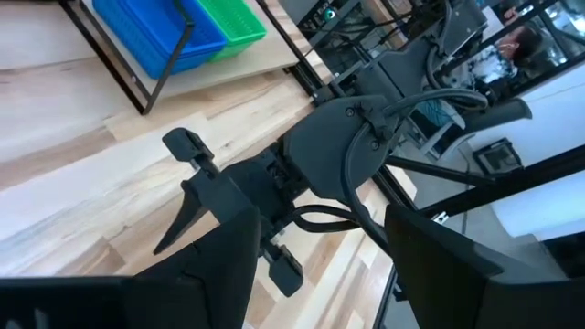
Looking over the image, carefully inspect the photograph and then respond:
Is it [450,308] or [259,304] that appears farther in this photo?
[259,304]

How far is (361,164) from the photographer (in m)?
0.208

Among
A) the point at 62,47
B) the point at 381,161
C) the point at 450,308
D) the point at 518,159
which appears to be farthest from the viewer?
the point at 518,159

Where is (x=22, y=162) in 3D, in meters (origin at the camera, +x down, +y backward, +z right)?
(-0.006, -0.313, -0.292)

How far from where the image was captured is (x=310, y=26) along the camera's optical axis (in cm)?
260.9

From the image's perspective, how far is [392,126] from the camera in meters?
0.213

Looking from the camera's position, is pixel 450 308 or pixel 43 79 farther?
pixel 43 79

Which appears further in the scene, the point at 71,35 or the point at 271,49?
the point at 271,49

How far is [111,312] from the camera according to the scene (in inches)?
1.43

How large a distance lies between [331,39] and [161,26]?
2281 mm

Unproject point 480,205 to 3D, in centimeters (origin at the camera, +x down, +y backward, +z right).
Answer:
(8.8, -68.8, 43.3)

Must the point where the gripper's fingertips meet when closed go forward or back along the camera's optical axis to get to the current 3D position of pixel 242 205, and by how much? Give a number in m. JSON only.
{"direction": "forward", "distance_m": 0.117}

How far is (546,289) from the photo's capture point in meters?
0.045

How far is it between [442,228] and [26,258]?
0.367 m

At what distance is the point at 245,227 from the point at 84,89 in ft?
1.390

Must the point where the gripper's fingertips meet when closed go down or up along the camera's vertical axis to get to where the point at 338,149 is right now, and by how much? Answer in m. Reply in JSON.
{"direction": "up", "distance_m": 0.032}

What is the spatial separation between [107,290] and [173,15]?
0.527 m

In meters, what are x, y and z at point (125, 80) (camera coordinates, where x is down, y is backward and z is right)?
(-0.129, -0.436, -0.252)

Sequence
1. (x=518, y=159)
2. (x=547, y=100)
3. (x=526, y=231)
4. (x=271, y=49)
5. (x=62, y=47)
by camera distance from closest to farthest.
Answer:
(x=62, y=47) < (x=271, y=49) < (x=547, y=100) < (x=526, y=231) < (x=518, y=159)

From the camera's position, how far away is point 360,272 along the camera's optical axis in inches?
23.46

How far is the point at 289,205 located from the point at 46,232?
258mm

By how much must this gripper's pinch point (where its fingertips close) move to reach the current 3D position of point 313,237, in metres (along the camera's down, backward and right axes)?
(0.110, -0.442, 0.023)

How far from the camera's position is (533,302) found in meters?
0.047

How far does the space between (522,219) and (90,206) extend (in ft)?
17.394

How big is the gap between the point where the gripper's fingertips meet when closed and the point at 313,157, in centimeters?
9.7

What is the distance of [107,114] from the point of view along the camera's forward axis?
0.396m

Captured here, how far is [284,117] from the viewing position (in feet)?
2.159
